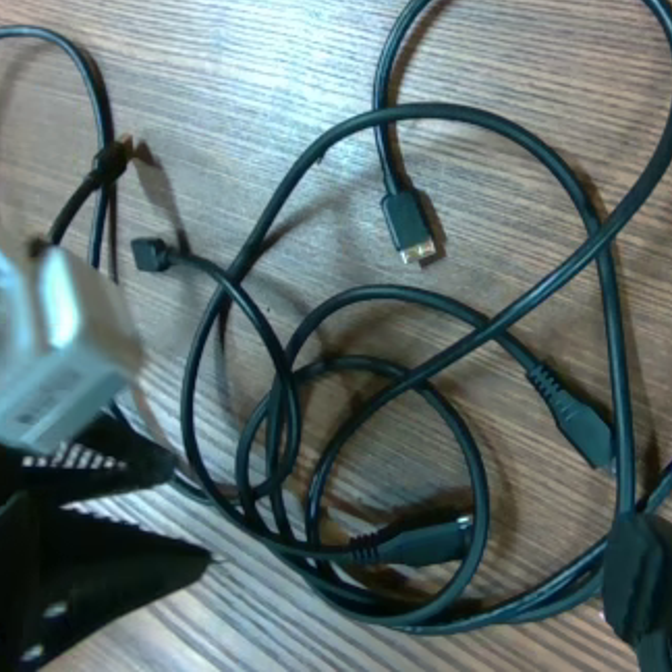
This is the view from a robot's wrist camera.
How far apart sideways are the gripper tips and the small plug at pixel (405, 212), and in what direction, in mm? Right by 26 mm.
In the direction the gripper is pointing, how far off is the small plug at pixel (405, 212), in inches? Approx. 6.6 in.
